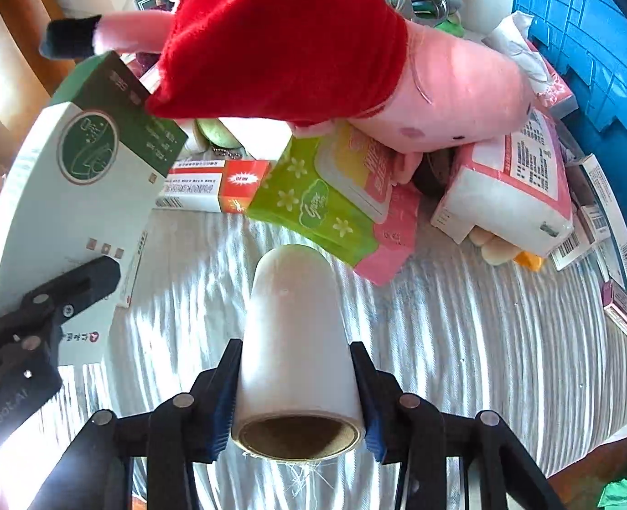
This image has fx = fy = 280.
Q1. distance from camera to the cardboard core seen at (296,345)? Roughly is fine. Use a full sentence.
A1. The range from the camera to the cardboard core seen at (296,345) is 9 centimetres.

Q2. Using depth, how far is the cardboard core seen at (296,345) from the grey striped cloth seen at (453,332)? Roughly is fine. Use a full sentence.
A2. The cardboard core seen at (296,345) and the grey striped cloth seen at (453,332) are 11 centimetres apart.

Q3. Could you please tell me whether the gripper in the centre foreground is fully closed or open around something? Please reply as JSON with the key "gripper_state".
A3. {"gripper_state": "open around something"}

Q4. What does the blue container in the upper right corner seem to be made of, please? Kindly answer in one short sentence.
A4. It seems to be made of plastic.

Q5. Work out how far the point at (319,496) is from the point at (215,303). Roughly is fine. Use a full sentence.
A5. A straight line from the point at (319,496) to the point at (215,303) would be 13 centimetres long.

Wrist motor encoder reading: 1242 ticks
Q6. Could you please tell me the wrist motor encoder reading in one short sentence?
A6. The wrist motor encoder reads 1242 ticks.

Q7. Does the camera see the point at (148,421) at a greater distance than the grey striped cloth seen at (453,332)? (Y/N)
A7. N.

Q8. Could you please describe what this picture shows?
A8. A robot gripper holds a white roll above a shiny, silvery, rippled surface, with a pink plush toy in red clothing, several boxes and packages, and a blue plastic container around it.

